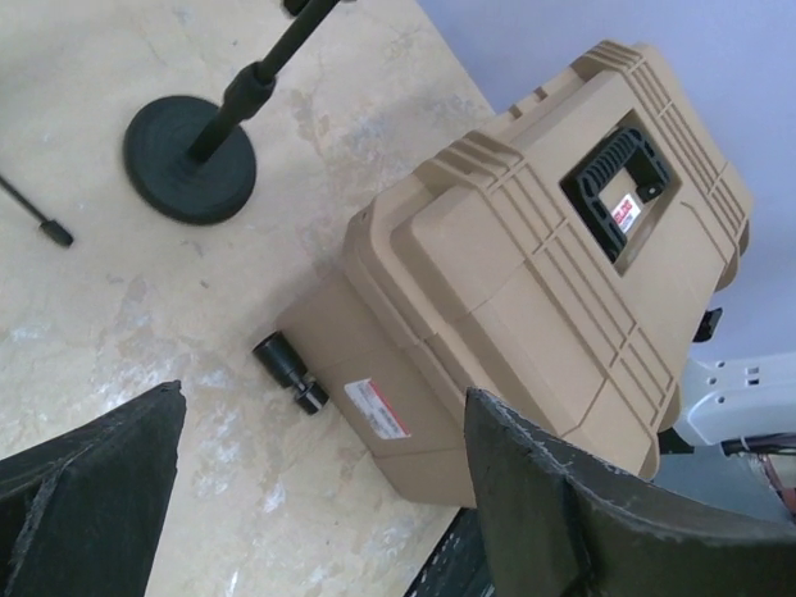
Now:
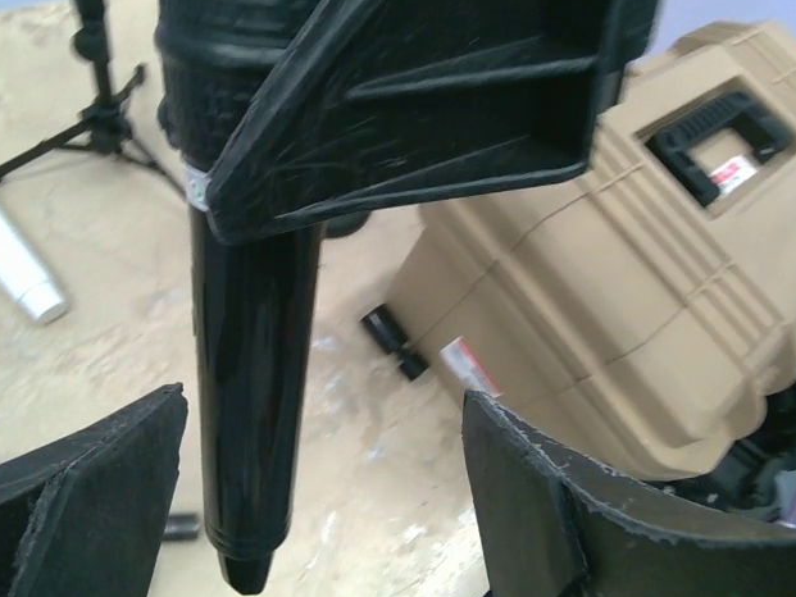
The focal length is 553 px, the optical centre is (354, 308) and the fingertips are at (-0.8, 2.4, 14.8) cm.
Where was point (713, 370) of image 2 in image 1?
[629, 441]
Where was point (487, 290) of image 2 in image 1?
[419, 356]
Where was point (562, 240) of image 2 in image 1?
[505, 318]
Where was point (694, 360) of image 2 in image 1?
[616, 436]
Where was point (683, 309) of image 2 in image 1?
[606, 381]
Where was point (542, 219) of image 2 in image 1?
[488, 297]
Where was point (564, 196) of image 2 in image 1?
[507, 266]
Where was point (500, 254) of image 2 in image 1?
[440, 327]
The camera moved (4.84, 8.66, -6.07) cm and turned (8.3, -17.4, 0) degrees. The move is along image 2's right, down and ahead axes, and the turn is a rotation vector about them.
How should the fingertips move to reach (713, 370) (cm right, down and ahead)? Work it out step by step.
Match in image 1: (629, 441)
Lens distortion: small
With the camera's turn undone = (629, 441) rotated by (-8.3, 17.4, 0) degrees = (911, 576)
Shift in y = 576 - 370 = 206 px
Pixels from centre = 576 - 308 = 268 px
Depth = (focal length · move down - pixels from centre · move ahead) / shift = (553 · 8.66 - 268 · (-6.07)) / 206 = (4788.98 - (-1626.76)) / 206 = 6415.74 / 206 = 31.1 cm
Right of the camera ≈ 20.4 cm
Down from the camera ≈ 3.6 cm
From the fingertips = (right, down, depth) - fingertips = (20.4, 3.6, 31.1) - (-0.8, 2.4, 14.8) = (21.2, 1.2, 16.3) cm
Between the fingers? no
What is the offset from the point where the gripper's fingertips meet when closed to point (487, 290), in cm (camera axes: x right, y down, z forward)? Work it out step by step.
Match in image 1: (419, 356)
Lens distortion: small
With the camera's turn undone = (419, 356) rotated by (-8.3, 17.4, 0) degrees = (606, 447)
Shift in y = 447 - 290 = 157 px
Pixels from centre = 447 - 308 = 139 px
Depth = (focal length · move down - pixels from centre · move ahead) / shift = (553 · 8.66 - 139 · (-6.07)) / 157 = (4788.98 - (-843.73)) / 157 = 5632.71 / 157 = 35.9 cm
Right of the camera = (x - centre x) · depth / focal length = (487 - 354) · 35.9 / 553 = 8.6 cm
Down from the camera = (y - centre y) · depth / focal length = (290 - 308) · 35.9 / 553 = -1.2 cm
From the fingertips = (right, down, depth) - fingertips = (8.6, -1.2, 35.9) - (-0.8, 2.4, 14.8) = (9.4, -3.6, 21.1) cm
Between the fingers? no
